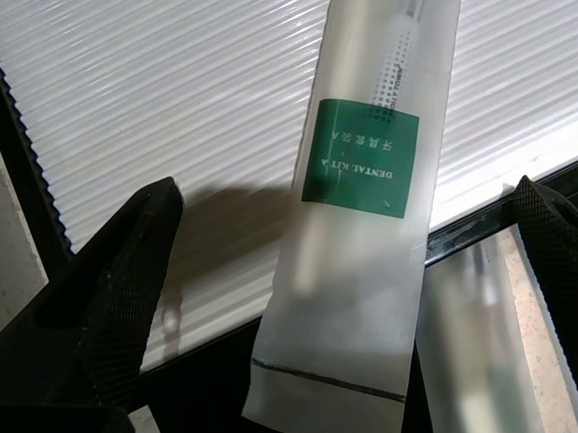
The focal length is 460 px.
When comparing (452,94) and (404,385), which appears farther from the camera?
(452,94)

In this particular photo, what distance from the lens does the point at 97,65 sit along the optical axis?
0.143m

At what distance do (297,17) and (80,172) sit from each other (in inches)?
3.13

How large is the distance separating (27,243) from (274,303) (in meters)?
0.134

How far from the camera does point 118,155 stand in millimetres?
138

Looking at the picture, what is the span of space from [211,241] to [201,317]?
0.070 feet

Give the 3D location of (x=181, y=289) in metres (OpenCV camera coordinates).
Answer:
(-0.030, 0.021, 0.130)

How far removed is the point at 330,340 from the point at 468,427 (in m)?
0.084

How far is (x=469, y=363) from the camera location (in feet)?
0.532

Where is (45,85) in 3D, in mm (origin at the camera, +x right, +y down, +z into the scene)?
(-75, -40, 145)

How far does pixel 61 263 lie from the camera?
0.135 m

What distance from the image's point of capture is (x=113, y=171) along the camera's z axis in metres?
0.137

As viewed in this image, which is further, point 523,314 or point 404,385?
point 523,314

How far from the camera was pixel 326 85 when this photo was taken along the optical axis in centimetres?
12.5

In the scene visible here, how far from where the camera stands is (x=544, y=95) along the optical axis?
130 millimetres

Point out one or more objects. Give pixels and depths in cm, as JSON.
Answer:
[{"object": "sachet", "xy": [362, 157], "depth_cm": 11.9}]

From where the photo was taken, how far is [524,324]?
164 millimetres

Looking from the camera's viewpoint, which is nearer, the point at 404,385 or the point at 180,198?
the point at 404,385
